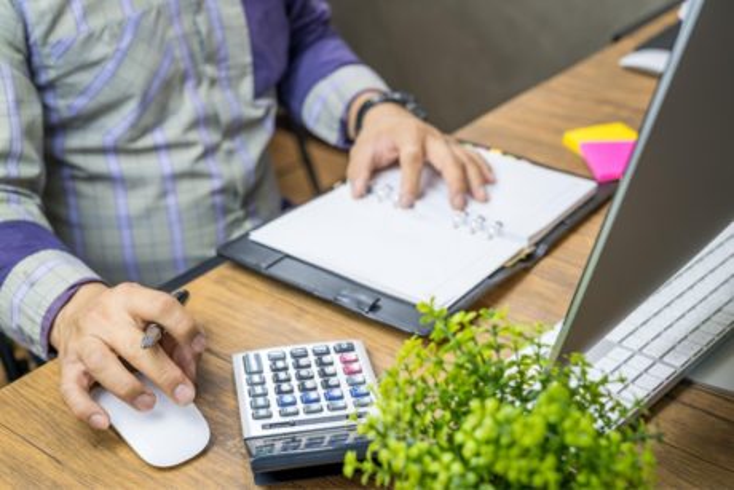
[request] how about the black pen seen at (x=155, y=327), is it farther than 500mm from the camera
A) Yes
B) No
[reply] A
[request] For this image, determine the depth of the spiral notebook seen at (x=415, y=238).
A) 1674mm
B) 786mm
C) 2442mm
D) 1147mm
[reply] D
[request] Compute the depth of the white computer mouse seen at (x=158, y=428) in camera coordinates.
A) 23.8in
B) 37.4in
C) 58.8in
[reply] B
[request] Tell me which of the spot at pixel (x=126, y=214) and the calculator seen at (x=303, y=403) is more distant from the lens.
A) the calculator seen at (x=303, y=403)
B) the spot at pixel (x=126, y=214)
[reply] B
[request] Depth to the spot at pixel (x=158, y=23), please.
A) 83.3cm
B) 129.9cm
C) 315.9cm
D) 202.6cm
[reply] B
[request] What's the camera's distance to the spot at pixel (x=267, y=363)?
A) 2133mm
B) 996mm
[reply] B
